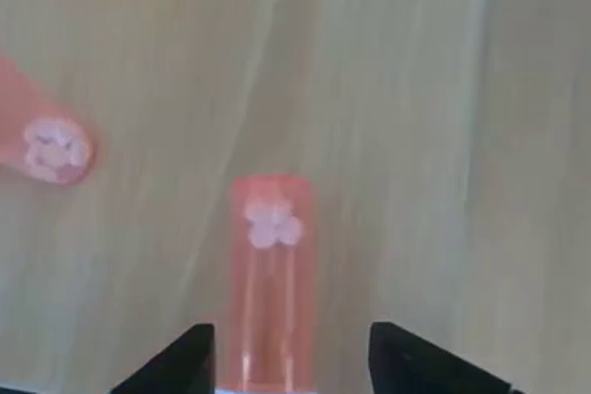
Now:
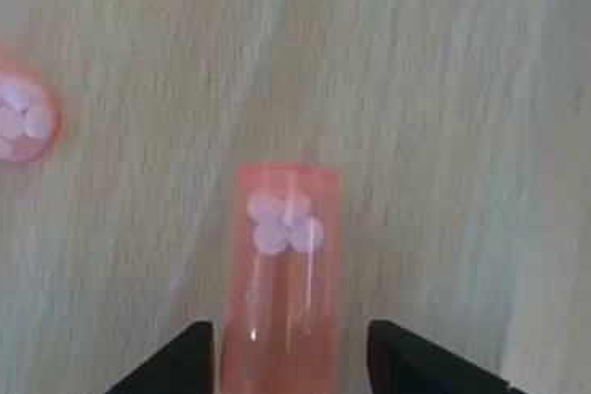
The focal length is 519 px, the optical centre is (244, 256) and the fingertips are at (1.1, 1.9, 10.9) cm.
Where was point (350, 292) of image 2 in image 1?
[326, 275]
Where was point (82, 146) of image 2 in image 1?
[111, 167]
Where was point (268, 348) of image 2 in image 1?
[260, 323]
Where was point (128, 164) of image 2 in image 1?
[147, 182]
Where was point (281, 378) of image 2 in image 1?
[270, 345]
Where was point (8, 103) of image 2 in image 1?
[55, 140]
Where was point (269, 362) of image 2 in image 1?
[261, 334]
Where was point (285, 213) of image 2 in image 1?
[273, 215]
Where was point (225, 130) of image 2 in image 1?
[225, 150]
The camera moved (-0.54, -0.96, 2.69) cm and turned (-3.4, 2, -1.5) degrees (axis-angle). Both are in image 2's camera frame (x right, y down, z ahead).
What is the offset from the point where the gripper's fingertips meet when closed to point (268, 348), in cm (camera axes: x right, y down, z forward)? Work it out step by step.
In image 1: (260, 323)
Lens distortion: small
With the camera's turn undone = (260, 323) rotated by (3.4, -2, 1.5) degrees = (240, 292)
Shift in y = 292 − 348 = -56 px
Pixels from centre = 292 − 256 = 36 px
Depth = (focal length × move down − pixels from centre × move ahead) ÷ shift = (519 × (-0.96) − 36 × 2.69) ÷ (-56) = (-498.24 − 96.84) ÷ (-56) = -595.08 ÷ (-56) = 10.6 cm
Right of the camera = (x − centre x) × depth ÷ focal length = (268 − 244) × 10.6 ÷ 519 = 0.5 cm
Down from the camera = (y − centre y) × depth ÷ focal length = (348 − 256) × 10.6 ÷ 519 = 1.9 cm
From the fingertips = (right, down, depth) − fingertips = (0.5, 1.9, 10.6) − (1.1, 1.9, 10.9) = (-0.6, 0.0, -0.3) cm
Would the fingertips close on that exact spot? yes
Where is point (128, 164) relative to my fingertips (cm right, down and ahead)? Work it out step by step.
In image 1: (147, 182)
Lens distortion: small
With the camera's turn undone = (147, 182) rotated by (3.4, -2, 1.5) degrees = (129, 147)
Shift in y = 147 − 164 = -17 px
Pixels from centre = 147 − 256 = -109 px
Depth = (focal length × move down − pixels from centre × move ahead) ÷ shift = (519 × (-0.96) − (-109) × 2.69) ÷ (-17) = (-498.24 − (-293.21)) ÷ (-17) = -205.03 ÷ (-17) = 12.1 cm
Right of the camera = (x − centre x) × depth ÷ focal length = (128 − 244) × 12.1 ÷ 519 = -2.7 cm
Down from the camera = (y − centre y) × depth ÷ focal length = (164 − 256) × 12.1 ÷ 519 = -2.1 cm
From the fingertips = (right, down, depth) − fingertips = (-2.7, -2.1, 12.1) − (1.1, 1.9, 10.9) = (-3.8, -4.0, 1.2) cm
Would the fingertips close on that exact spot? no
